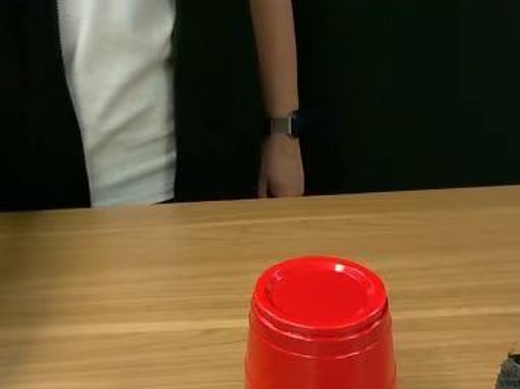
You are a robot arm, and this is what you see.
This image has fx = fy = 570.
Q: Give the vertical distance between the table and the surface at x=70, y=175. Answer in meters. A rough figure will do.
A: 0.03m
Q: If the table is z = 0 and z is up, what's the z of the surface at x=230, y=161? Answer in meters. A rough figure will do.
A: 0.03m
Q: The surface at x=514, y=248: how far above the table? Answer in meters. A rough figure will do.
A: 0.00m
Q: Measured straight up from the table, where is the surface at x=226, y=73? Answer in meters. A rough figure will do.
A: 0.13m
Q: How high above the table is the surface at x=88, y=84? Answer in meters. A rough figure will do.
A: 0.14m
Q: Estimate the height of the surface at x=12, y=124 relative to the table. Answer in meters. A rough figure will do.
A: 0.10m
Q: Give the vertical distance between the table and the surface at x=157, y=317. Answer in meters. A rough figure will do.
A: 0.00m
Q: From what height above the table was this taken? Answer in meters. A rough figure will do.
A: 0.26m
